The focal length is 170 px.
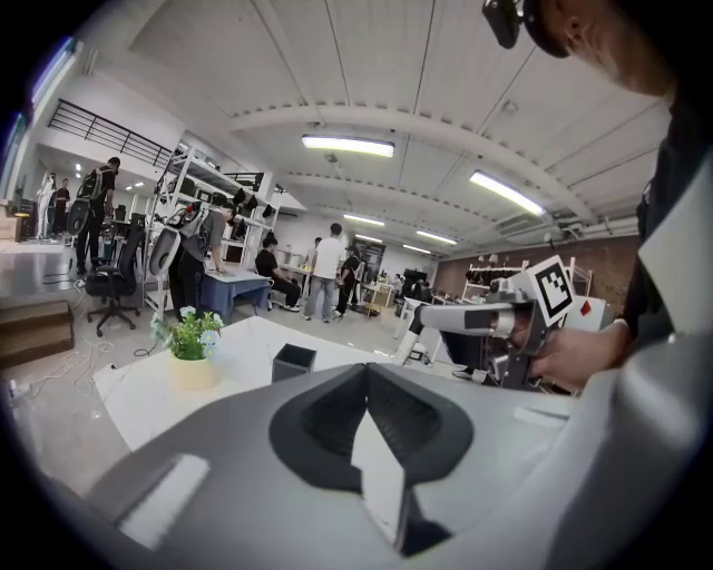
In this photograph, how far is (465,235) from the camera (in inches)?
161.06

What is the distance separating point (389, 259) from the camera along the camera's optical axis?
4.745 meters

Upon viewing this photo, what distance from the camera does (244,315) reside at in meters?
2.205

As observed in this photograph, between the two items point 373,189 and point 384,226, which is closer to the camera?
point 373,189

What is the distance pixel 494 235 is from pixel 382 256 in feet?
9.902

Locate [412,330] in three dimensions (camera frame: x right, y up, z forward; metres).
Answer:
(0.064, -0.056, 0.192)

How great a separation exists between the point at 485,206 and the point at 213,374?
4.080 metres

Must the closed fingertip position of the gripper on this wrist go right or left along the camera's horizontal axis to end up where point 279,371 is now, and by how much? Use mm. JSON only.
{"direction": "left", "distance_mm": 188}

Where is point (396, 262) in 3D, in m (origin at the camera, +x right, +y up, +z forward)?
(1.056, 0.601, 4.701)

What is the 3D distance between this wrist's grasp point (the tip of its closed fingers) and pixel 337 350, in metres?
0.623

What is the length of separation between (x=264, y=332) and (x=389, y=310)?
458.2 cm

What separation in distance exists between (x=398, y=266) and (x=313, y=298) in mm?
2766

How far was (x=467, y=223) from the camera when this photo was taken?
3.589m

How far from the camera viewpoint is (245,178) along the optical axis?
5862 mm

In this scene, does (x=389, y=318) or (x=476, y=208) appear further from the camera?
(x=389, y=318)

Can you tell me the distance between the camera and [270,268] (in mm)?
2581

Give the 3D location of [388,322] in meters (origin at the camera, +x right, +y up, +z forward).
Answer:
(0.699, -0.938, 3.922)

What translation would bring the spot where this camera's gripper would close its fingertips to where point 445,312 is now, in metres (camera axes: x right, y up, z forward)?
(0.086, 0.021, 0.061)

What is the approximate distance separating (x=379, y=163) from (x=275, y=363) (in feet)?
10.159

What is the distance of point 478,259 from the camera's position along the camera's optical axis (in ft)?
13.154

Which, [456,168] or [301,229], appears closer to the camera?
[456,168]

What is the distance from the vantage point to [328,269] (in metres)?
2.710

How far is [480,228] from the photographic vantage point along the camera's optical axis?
132.82 inches

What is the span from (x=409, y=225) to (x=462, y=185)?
85.36 inches

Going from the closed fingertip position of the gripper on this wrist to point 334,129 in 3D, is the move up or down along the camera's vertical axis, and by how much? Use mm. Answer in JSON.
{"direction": "up", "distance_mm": 2176}

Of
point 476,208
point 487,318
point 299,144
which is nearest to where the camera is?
point 487,318

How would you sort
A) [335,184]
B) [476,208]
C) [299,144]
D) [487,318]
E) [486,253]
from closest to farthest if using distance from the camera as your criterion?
[487,318] → [299,144] → [476,208] → [335,184] → [486,253]
